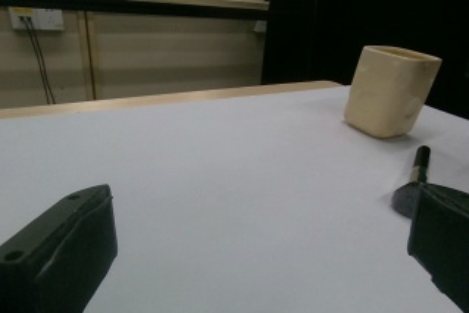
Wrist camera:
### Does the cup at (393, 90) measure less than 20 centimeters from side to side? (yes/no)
yes

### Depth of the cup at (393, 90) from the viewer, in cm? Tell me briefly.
The distance from the camera to the cup at (393, 90) is 40.3 centimeters.

